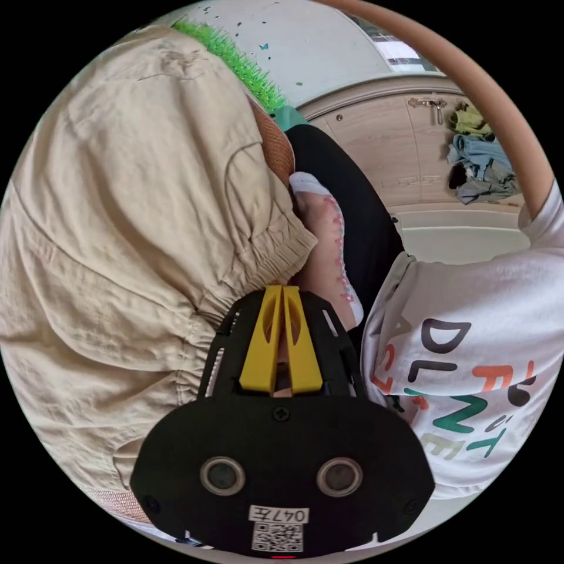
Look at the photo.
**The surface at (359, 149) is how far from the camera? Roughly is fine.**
approximately 35 inches

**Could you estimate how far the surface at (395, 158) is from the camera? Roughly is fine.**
approximately 33 inches

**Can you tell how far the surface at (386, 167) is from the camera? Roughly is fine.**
approximately 37 inches

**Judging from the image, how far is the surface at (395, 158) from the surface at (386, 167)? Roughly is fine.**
approximately 4 inches

